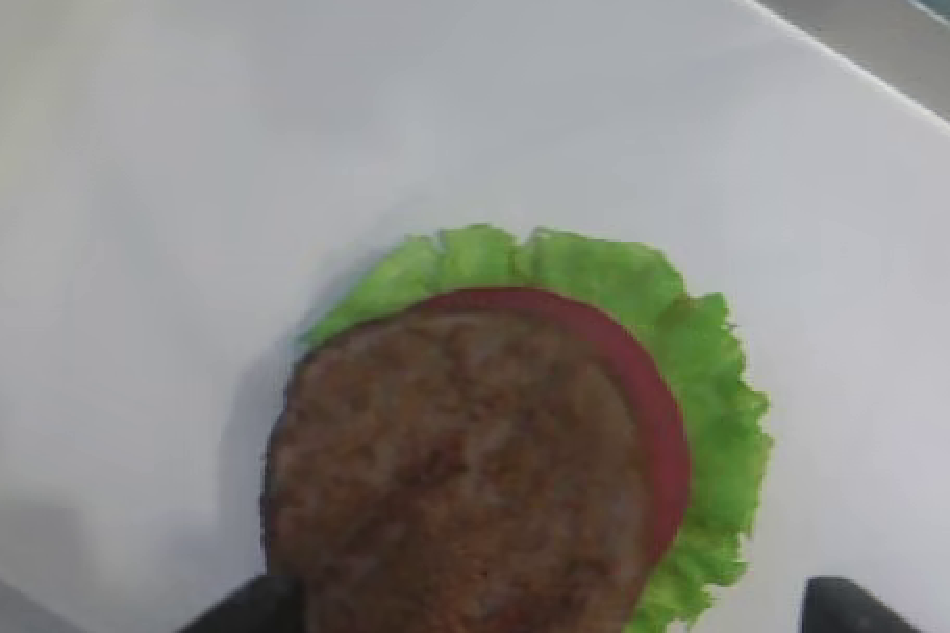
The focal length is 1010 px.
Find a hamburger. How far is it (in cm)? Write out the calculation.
Location: (519, 444)
Edge pixels: (270, 446), (754, 506)
Size in the image = sqrt((754 - 270)^2 + (506 - 446)^2) = 488 px
Physical size: about 11.3 cm
Distance from the camera = focal length * physical size / size in the image = 1010 * 11.3 / 488 = 23.4 cm
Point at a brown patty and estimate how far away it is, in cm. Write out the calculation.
Location: (459, 494)
Edge pixels: (263, 520), (650, 502)
Size in the image = sqrt((650 - 263)^2 + (520 - 502)^2) = 387 px
Physical size: about 8.7 cm
Distance from the camera = focal length * physical size / size in the image = 1010 * 8.7 / 387 = 22.7 cm
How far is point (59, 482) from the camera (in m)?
0.261
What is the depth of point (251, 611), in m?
0.105
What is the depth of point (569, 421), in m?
0.223
